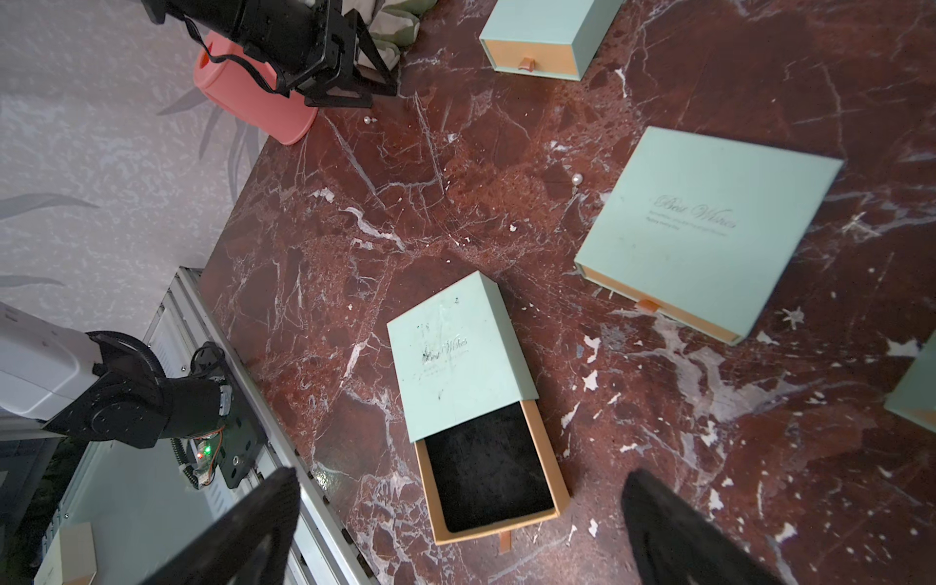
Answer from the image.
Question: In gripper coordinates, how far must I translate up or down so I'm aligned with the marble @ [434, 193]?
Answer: Up: 1.0 inches

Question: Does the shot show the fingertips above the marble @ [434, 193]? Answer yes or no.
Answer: No

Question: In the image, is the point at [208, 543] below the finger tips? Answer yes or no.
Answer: Yes

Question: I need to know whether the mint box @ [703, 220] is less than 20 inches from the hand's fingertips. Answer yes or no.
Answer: Yes

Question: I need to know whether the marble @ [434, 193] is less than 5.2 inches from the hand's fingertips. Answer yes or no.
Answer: No

